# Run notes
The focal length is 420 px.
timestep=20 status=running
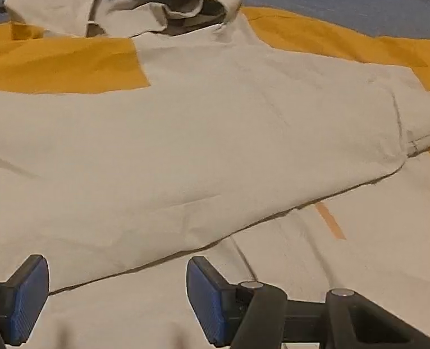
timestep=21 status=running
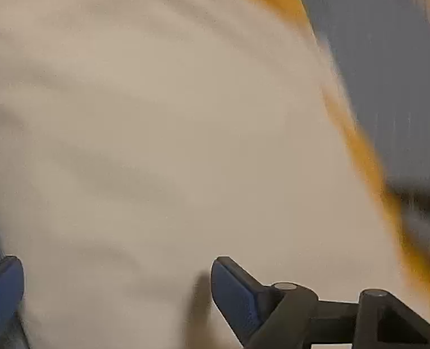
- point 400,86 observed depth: 58 centimeters
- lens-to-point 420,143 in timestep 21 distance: 53 centimeters
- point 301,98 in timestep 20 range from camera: 42 centimeters
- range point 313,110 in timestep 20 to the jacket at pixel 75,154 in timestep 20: 24 centimeters
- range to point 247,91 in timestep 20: 41 centimeters
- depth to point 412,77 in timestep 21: 63 centimeters
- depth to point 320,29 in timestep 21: 53 centimeters
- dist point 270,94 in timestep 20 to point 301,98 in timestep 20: 4 centimeters
